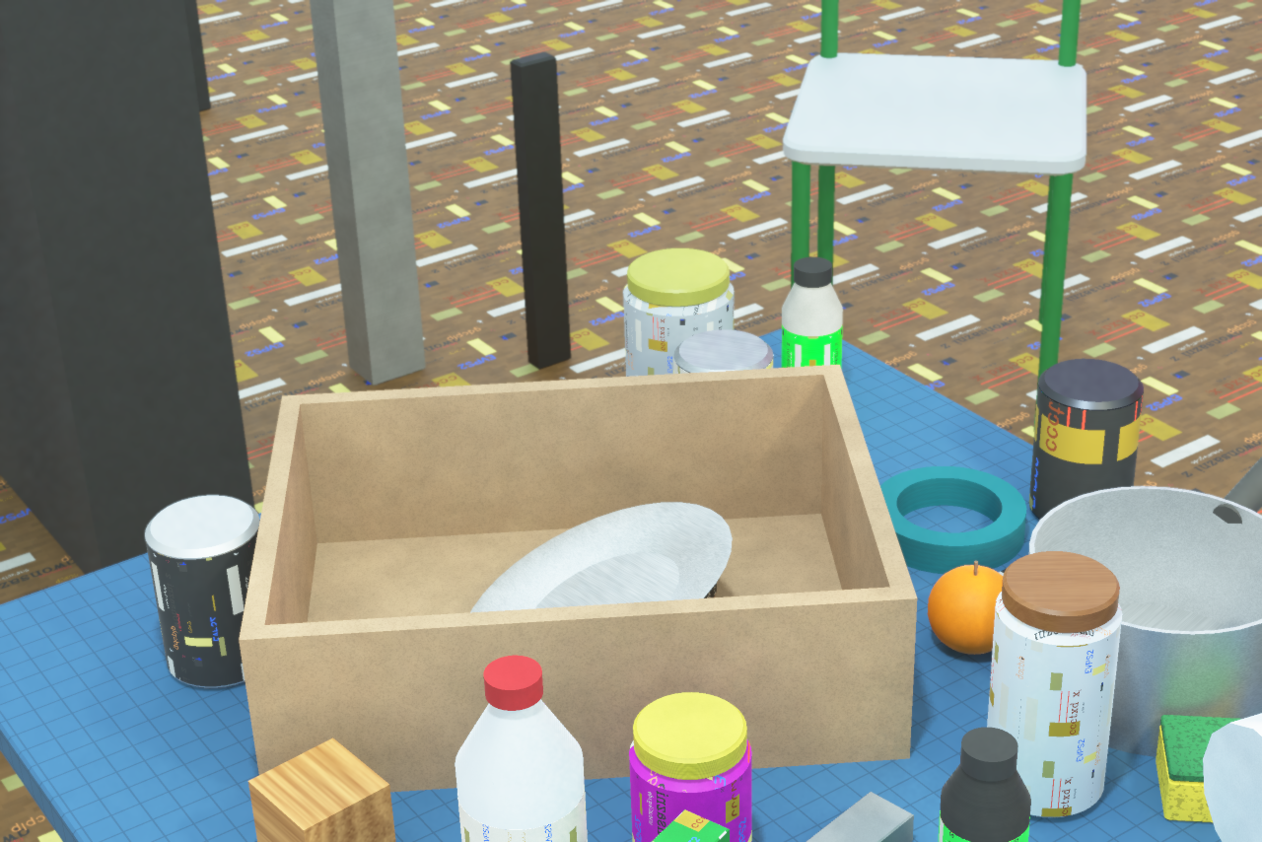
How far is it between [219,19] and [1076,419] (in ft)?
13.088

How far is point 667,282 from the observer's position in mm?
1587

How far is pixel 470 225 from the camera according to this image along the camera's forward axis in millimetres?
3916

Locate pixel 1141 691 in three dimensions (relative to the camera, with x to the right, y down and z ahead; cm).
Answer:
(31.0, 16.5, 124.3)

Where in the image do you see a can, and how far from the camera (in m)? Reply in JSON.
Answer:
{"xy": [202, 586], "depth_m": 1.310}

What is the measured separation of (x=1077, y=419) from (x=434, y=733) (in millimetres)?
515

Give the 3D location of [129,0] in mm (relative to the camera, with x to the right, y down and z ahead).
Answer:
(-612, -514, 2497)

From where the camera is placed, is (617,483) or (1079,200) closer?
(617,483)

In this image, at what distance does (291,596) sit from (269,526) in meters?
0.059

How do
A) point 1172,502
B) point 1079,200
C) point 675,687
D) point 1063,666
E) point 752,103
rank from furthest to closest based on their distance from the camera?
point 752,103 > point 1079,200 > point 1172,502 > point 675,687 > point 1063,666

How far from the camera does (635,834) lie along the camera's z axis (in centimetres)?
116.7

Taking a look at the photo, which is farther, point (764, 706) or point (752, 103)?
point (752, 103)

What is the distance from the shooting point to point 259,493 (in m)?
3.069

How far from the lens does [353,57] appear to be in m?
3.091

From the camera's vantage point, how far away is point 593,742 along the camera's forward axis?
4.097 ft

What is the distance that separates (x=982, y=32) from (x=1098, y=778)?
12.509ft

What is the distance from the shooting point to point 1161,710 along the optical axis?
4.089 ft

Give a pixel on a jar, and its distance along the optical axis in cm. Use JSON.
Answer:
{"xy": [690, 765], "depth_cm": 111.7}

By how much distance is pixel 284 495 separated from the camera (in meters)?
1.337
